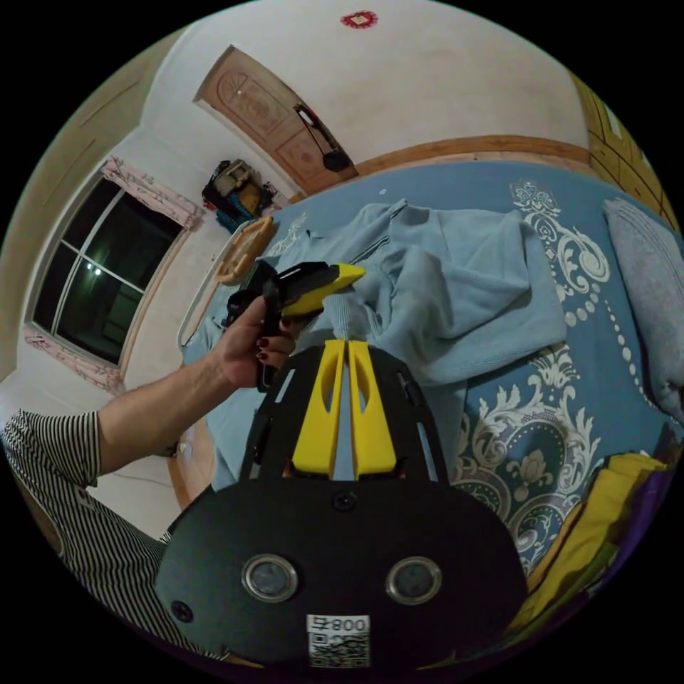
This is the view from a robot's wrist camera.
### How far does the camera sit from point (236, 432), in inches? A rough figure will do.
15 inches.

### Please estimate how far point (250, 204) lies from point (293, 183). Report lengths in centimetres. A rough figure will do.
60 centimetres.

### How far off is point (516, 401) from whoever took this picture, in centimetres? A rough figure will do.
16 centimetres.

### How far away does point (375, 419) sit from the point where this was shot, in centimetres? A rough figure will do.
7 centimetres.

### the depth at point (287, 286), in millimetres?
199 millimetres.

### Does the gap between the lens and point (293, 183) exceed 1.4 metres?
Yes.

